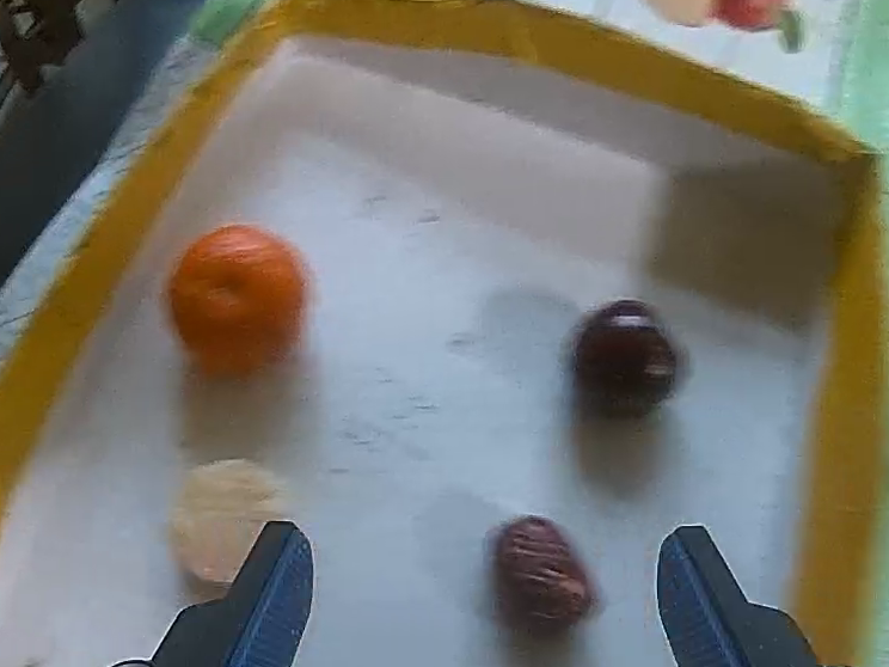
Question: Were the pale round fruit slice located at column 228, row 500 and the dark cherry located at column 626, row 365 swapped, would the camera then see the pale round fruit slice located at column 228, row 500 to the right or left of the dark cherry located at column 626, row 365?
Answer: right

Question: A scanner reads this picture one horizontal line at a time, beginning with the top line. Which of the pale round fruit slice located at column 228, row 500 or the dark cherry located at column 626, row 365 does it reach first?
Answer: the dark cherry

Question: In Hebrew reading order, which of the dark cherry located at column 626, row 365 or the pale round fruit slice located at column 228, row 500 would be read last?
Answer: the pale round fruit slice

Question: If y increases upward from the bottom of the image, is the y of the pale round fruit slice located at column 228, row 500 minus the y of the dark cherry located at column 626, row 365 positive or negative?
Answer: negative

